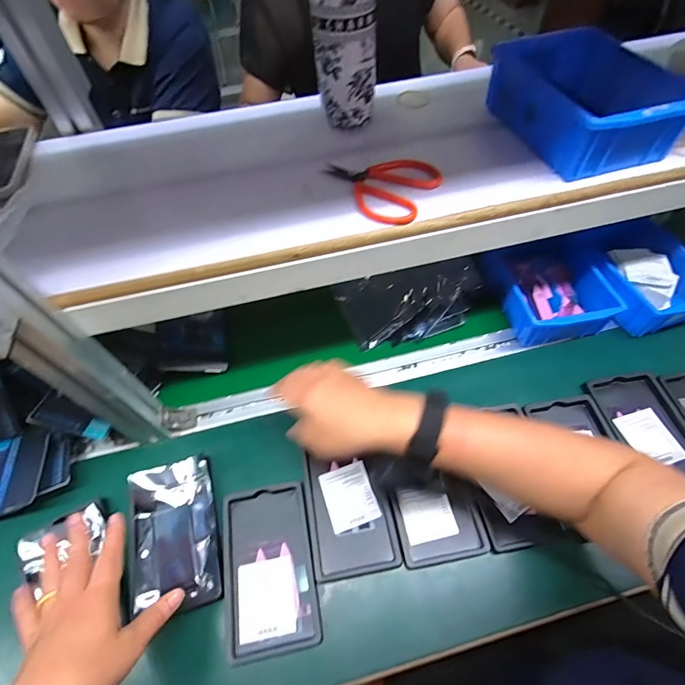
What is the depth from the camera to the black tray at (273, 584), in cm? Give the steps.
Edges: (258, 491), (279, 653)
Actual size parallel to the image plane ~ 17.6 cm
Size in the image = sqrt((279 - 258)**2 + (653 - 491)**2) = 163 px
Focal length ~ 380 px
Distance from the camera = focal length * actual size / size in the image = 380 * 17.6 / 163 = 41.0 cm
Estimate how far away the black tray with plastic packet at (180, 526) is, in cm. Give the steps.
Edges: (178, 461), (183, 611)
Actual size parallel to the image plane ~ 17.0 cm
Size in the image = sqrt((183 - 178)**2 + (611 - 461)**2) = 150 px
Distance from the camera = focal length * actual size / size in the image = 380 * 17.0 / 150 = 43.1 cm
